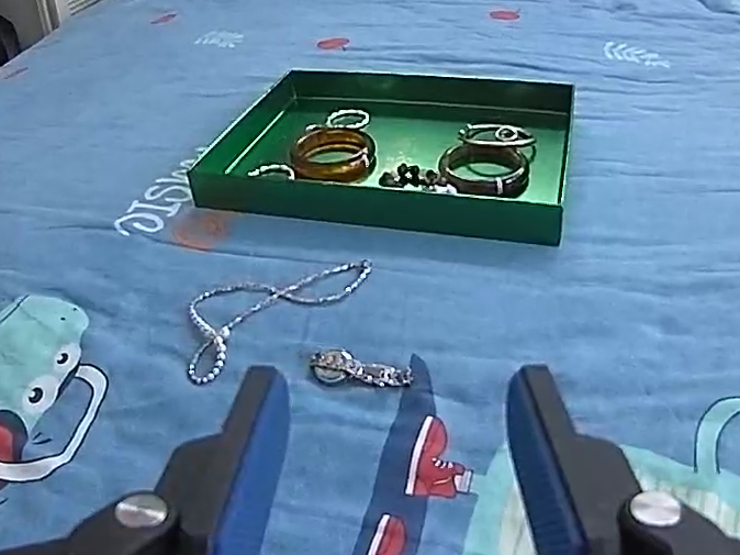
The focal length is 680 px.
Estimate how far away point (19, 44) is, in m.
1.647
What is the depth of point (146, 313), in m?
0.450
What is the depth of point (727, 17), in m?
0.929
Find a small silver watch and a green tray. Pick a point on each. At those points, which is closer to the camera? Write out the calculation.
Small silver watch: at (359, 369), depth ≈ 38.5 cm
Green tray: at (374, 218), depth ≈ 50.5 cm
Depths: 38.5 < 50.5
Closer to the camera: small silver watch
